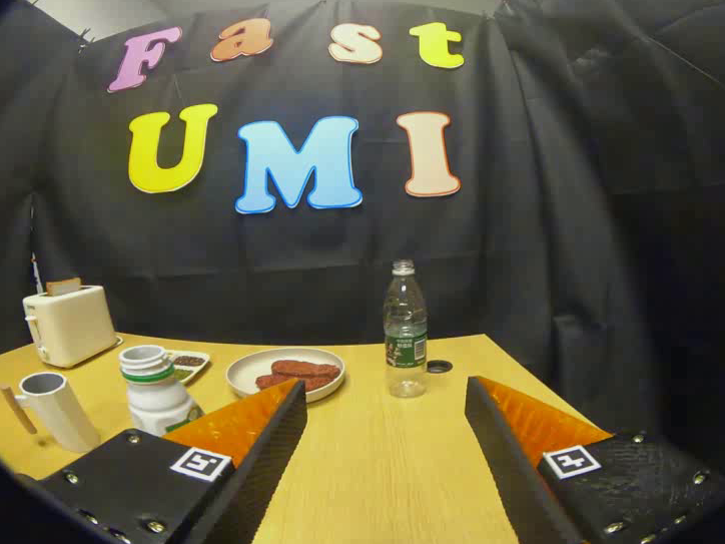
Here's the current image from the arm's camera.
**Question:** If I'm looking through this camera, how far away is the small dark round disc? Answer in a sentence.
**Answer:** The distance between the lens and the small dark round disc is 537 millimeters.

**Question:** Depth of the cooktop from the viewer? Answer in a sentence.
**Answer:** I don't see any cooktop in this image.

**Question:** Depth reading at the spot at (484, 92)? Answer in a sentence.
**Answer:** The spot at (484, 92) is at a depth of 818 millimeters.

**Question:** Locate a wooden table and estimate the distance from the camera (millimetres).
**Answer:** (383, 483), 257 millimeters

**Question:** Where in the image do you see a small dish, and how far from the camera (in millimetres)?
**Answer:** (187, 365), 542 millimeters

